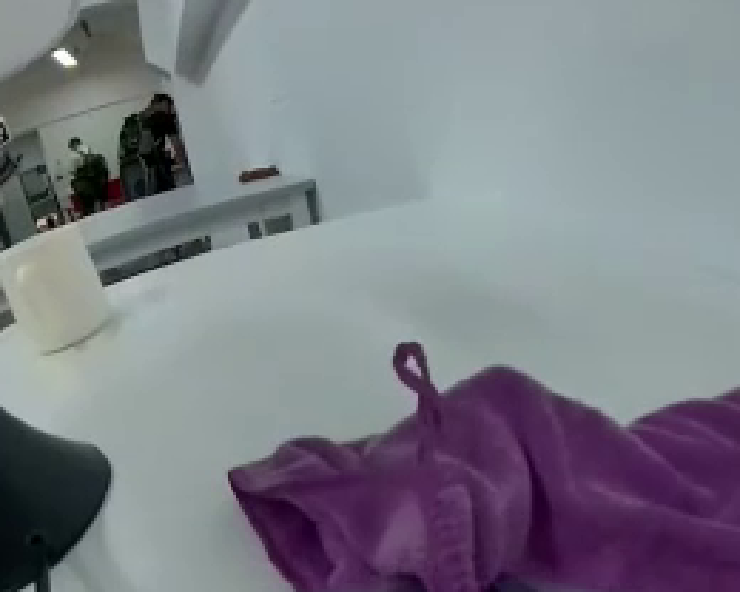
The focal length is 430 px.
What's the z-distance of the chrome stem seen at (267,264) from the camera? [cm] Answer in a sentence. I can't see the chrome stem here.
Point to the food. I can't find the food in this picture.
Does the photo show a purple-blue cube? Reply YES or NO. NO
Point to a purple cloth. (644,490)
